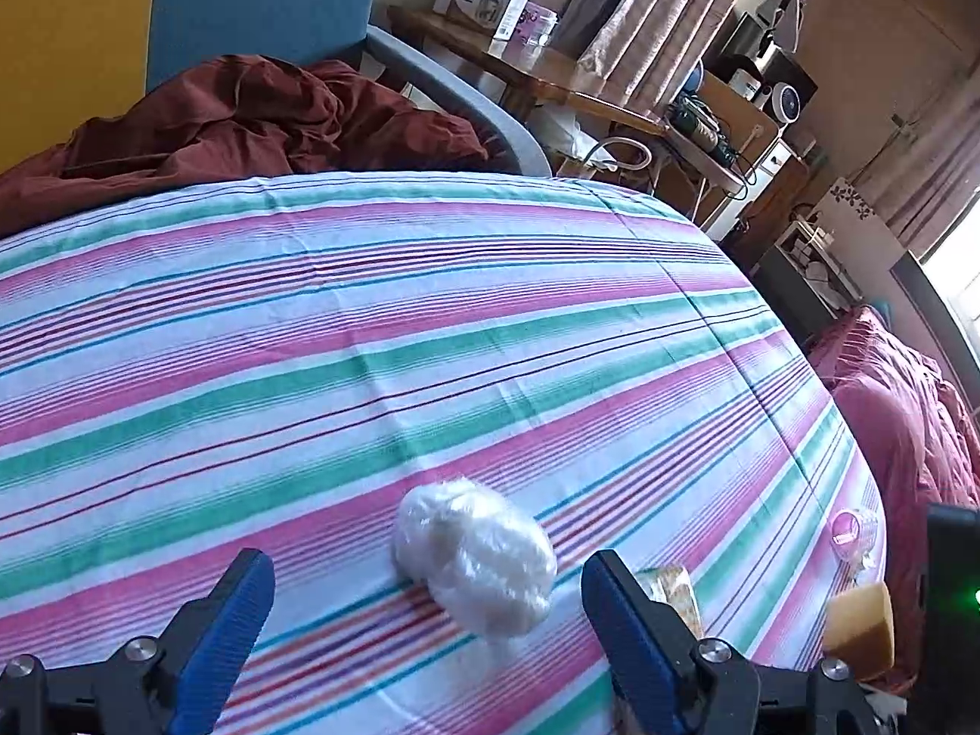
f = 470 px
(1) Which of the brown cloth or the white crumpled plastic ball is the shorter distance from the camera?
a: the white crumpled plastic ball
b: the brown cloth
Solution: a
